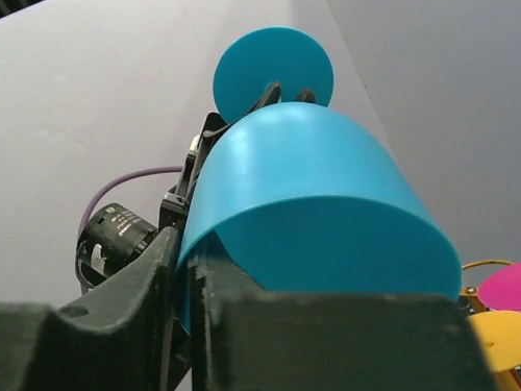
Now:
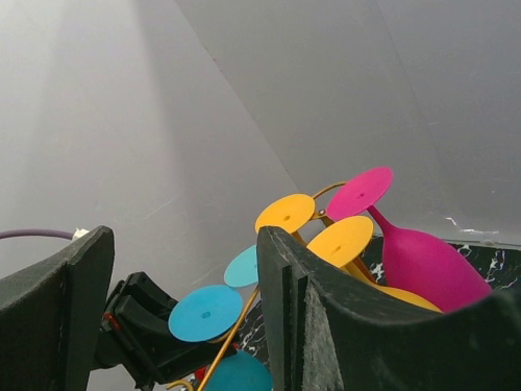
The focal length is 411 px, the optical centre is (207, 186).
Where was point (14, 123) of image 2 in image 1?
[159, 120]
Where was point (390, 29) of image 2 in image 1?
out of view
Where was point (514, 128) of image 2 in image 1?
out of view
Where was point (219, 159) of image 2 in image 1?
hidden
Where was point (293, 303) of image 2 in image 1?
on the gripper
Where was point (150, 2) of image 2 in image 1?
[309, 19]
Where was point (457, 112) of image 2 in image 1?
out of view
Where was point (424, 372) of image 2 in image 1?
on the gripper
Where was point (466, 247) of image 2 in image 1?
out of view
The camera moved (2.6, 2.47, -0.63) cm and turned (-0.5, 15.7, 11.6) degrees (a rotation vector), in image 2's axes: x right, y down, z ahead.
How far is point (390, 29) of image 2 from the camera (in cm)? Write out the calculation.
In image 1: out of view, so can't triangulate
Depth ≈ 63.2 cm
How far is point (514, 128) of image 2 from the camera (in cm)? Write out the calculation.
In image 1: out of view, so can't triangulate
Depth ≈ 58.4 cm
